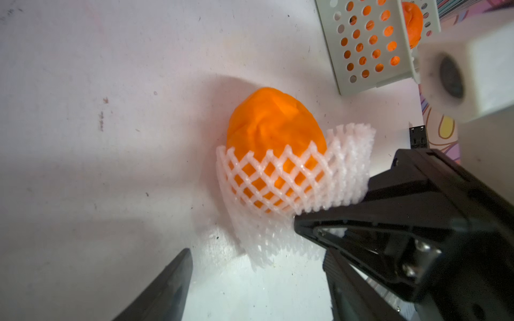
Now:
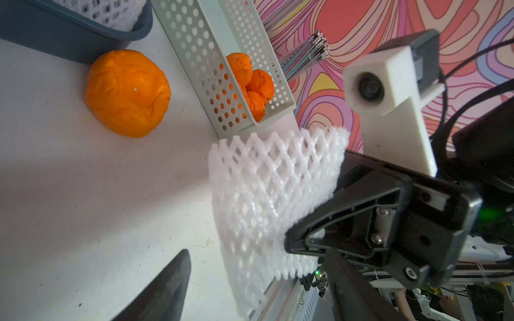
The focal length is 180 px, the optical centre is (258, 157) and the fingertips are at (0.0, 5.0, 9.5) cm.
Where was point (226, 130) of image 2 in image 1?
[355, 82]
